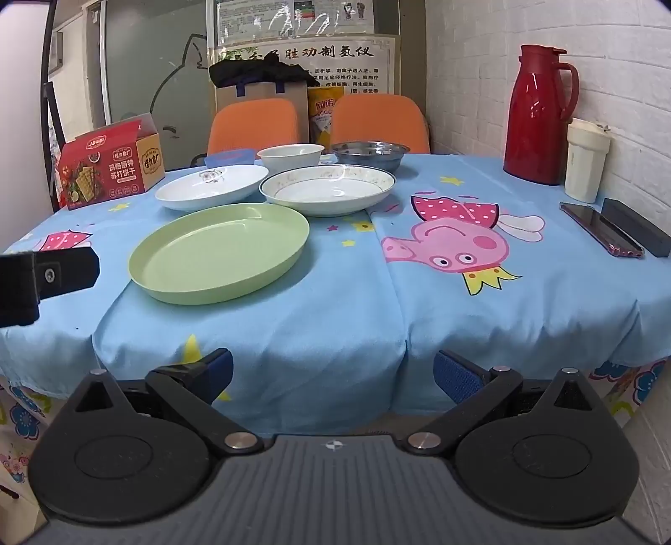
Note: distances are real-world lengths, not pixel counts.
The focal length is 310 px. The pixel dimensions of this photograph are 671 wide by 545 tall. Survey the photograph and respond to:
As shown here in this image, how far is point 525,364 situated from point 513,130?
1.764 ft

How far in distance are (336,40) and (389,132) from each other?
0.662m

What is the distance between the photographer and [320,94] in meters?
1.309

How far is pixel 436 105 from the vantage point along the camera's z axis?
4.089ft

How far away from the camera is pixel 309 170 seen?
17.94 inches

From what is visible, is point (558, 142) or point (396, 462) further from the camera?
point (558, 142)

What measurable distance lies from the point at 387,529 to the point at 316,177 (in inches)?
18.21

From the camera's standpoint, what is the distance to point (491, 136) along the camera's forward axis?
2.716 feet

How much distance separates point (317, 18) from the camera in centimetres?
114.3

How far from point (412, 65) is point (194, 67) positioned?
1.118 metres

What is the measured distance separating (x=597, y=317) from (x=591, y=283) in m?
0.052

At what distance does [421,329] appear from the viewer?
0.195m

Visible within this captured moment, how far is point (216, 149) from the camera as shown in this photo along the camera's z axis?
3.379 ft

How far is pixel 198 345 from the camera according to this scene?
0.187 metres

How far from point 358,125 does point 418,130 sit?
0.224 m

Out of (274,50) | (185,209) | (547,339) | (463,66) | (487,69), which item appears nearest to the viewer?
(547,339)

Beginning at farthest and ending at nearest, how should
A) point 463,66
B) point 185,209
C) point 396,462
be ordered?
point 463,66, point 185,209, point 396,462

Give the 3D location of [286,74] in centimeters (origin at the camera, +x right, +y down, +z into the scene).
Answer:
(-21.1, -85.6, 114.4)

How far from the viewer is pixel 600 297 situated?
0.208 meters

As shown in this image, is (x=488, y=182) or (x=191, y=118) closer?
(x=488, y=182)

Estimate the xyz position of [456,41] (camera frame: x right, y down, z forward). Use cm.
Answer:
(46.6, -89.8, 90.0)

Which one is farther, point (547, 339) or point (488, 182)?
point (488, 182)

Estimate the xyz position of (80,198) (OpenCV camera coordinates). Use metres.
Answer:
(-0.555, -0.162, 0.499)
